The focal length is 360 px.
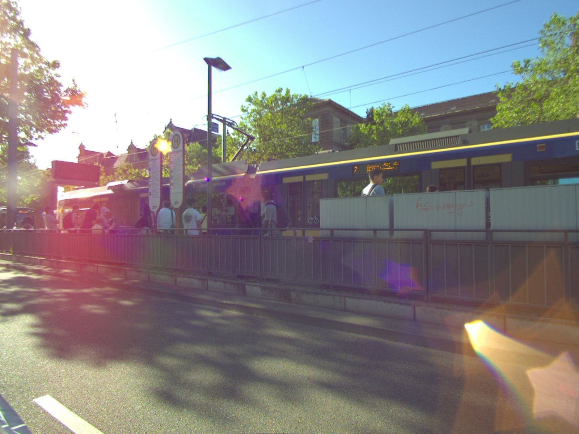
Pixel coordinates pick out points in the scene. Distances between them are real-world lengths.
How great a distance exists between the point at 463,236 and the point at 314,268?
2177mm

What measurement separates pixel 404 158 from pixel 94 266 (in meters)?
8.52

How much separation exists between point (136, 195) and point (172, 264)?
28.7ft

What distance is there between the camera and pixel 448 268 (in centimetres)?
461

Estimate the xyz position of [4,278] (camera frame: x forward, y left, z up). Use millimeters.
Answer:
(10236, 8317, -1750)

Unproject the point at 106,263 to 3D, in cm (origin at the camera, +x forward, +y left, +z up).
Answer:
(948, 489, -120)

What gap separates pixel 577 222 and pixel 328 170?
6374 mm

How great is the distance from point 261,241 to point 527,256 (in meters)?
3.84

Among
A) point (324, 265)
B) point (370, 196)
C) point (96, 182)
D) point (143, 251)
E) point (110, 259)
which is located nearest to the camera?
point (324, 265)

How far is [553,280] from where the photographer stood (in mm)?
4022

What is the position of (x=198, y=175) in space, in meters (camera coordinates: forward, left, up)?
(13.34, 3.40, 1.51)

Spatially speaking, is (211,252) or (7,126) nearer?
(211,252)

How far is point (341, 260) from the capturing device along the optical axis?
5.45m

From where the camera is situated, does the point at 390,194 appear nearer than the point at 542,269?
No

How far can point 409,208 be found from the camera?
501 centimetres

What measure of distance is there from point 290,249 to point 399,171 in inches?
162

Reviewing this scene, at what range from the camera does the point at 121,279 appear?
8762 millimetres

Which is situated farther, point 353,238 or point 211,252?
point 211,252

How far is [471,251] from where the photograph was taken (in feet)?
14.7

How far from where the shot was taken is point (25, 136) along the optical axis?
18912mm

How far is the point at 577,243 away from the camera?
12.8 ft

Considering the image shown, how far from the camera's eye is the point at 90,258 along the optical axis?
10031 mm

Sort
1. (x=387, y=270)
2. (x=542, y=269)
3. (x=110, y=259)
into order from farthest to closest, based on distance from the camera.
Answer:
(x=110, y=259) > (x=387, y=270) > (x=542, y=269)
